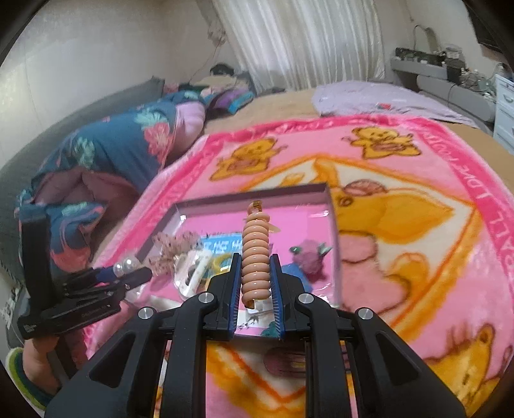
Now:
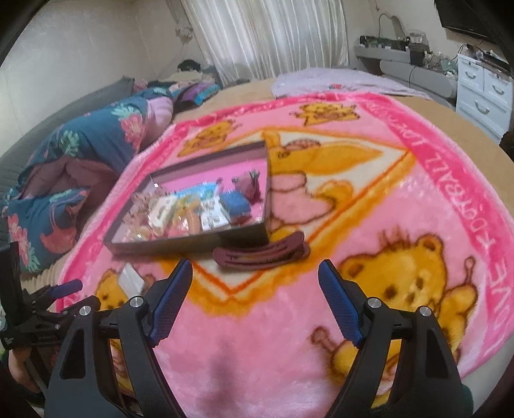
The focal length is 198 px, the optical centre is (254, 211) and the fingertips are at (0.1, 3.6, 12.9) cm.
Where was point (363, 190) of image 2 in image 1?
[438, 269]
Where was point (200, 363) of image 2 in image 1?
out of view
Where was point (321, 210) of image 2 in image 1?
[394, 298]
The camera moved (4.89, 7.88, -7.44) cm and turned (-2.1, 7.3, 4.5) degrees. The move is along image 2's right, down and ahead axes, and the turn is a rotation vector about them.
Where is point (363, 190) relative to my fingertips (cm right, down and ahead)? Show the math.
Same point in image 1: (438, 269)
Lens distortion: too large to triangulate
Depth ≈ 26.0 cm
Right of the camera ≈ 16.0 cm
Down from the camera ≈ -3.1 cm
Offset = (right, down, depth) − fingertips = (16.0, -3.1, 26.0) − (0.1, 3.6, 12.9) = (15.9, -6.7, 13.1) cm
Between the fingers? no
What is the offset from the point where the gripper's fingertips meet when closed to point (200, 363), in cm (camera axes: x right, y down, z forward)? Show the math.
Same point in image 1: out of view, so can't triangulate
Depth ≈ 14.7 cm
Right of the camera ≈ -5.4 cm
Down from the camera ≈ 15.1 cm
Offset = (right, down, depth) − fingertips = (-5.4, 15.1, 14.7) − (0.1, 3.6, 12.9) = (-5.5, 11.5, 1.8) cm
Between the fingers? no
